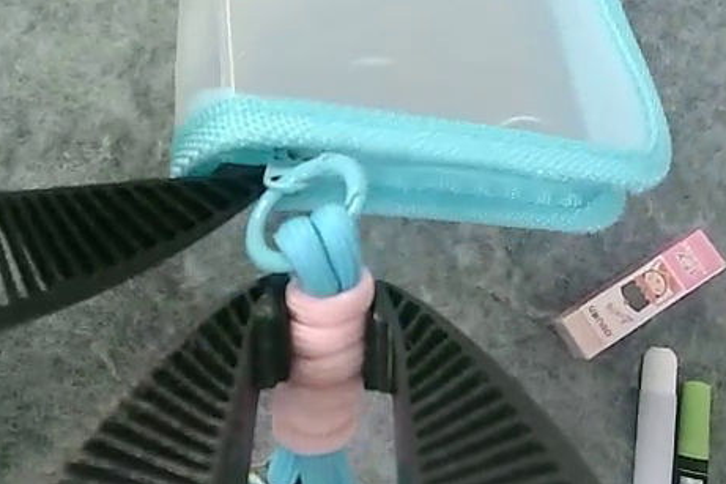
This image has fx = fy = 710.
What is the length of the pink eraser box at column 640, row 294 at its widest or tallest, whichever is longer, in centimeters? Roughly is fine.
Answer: 6 centimeters
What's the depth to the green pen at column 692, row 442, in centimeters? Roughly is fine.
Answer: 24 centimeters
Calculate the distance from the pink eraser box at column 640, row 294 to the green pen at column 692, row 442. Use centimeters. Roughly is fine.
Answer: 5 centimeters
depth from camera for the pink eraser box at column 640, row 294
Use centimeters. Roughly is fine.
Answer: 24 centimeters
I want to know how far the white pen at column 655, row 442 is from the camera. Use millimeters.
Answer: 241 millimeters
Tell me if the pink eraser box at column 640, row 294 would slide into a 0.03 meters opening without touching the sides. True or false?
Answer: true
